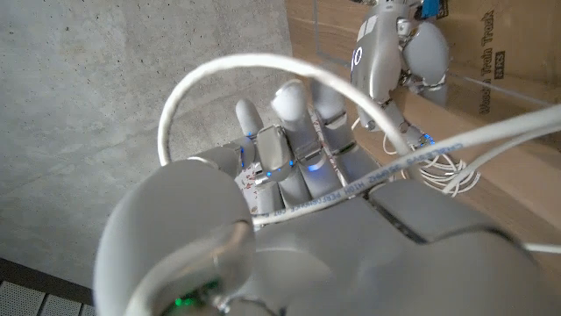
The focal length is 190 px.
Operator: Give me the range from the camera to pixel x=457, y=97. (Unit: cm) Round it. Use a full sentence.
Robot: The distance from the camera to pixel x=457, y=97 is 30 centimetres.
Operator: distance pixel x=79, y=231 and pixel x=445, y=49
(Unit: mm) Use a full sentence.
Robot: The distance from pixel x=79, y=231 to pixel x=445, y=49 is 1426 millimetres.
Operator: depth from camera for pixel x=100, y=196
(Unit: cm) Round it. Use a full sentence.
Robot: Relative to the camera, pixel x=100, y=196 sits at a depth of 91 centimetres.
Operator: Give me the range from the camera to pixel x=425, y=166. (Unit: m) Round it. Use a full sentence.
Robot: The camera is separated from pixel x=425, y=166 by 0.47 metres.
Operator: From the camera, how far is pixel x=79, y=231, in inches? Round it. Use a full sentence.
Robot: Pixel x=79, y=231 appears at a camera distance of 37 inches.
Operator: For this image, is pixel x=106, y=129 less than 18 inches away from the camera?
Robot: no
